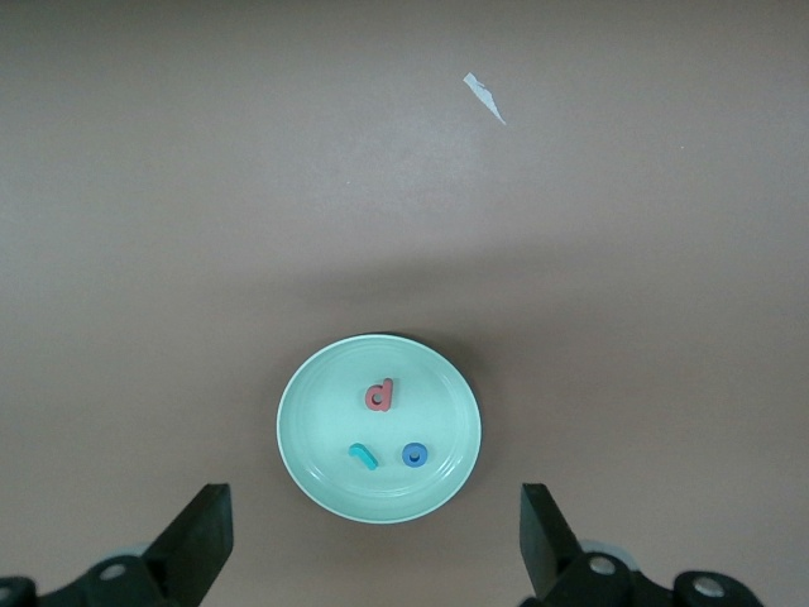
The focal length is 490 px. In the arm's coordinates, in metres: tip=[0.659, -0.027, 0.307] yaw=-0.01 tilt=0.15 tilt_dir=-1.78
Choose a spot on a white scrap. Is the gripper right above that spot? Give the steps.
White scrap: pixel (486, 98)
Going straight down, the gripper lands at: (407, 297)
Offset right in the picture ≈ 0.074 m
Offset up in the picture ≈ 0.180 m
Picture right, in the arm's axes = (cos(yaw), sin(yaw)) = (cos(-0.01), sin(-0.01)) = (1.000, -0.010)
Picture up, in the arm's axes = (-sin(yaw), cos(yaw)) = (0.010, 1.000)
Move = offset right × picture right + offset up × picture up = 0.074 × (1.000, -0.010) + 0.180 × (0.010, 1.000) = (0.076, 0.179) m
Goal = tip + move = (0.659, -0.027) + (0.076, 0.179) = (0.735, 0.152) m
Distance to move = √(0.076² + 0.179²) = 0.194 m
Lined up (within 0.02 m)? 0.194 ≥ 0.02, so no
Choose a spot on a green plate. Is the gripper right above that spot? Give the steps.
Green plate: pixel (316, 431)
Going straight down, the gripper lands at: (407, 297)
Offset right in the picture ≈ -0.095 m
Offset up in the picture ≈ -0.136 m
Picture right, in the arm's axes = (cos(yaw), sin(yaw)) = (cos(-0.01), sin(-0.01)) = (1.000, -0.010)
Picture up, in the arm's axes = (-sin(yaw), cos(yaw)) = (0.010, 1.000)
Move = offset right × picture right + offset up × picture up = -0.095 × (1.000, -0.010) + (-0.136) × (0.010, 1.000) = (-0.096, -0.135) m
Goal = tip + move = (0.659, -0.027) + (-0.096, -0.135) = (0.563, -0.162) m
Distance to move = √((-0.096)² + (-0.135)²) = 0.166 m
Lined up (within 0.02 m)? 0.166 ≥ 0.02, so no
